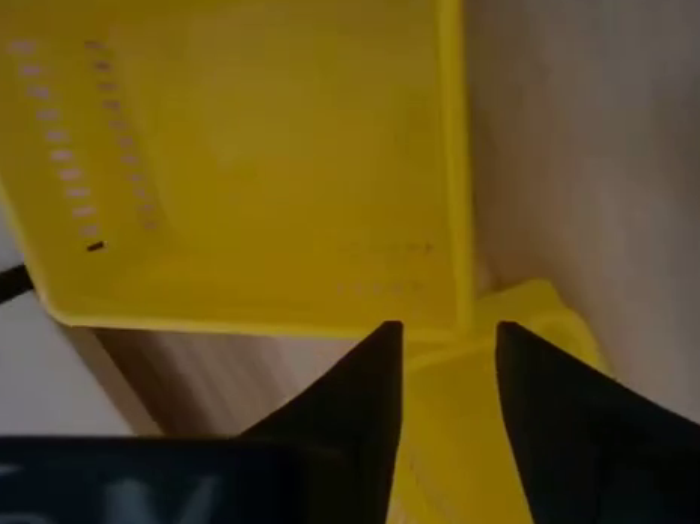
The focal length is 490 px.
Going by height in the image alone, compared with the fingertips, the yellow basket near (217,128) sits higher.
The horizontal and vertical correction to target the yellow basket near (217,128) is 93 mm to the left and 39 mm up.
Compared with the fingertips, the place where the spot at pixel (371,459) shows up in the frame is lower.
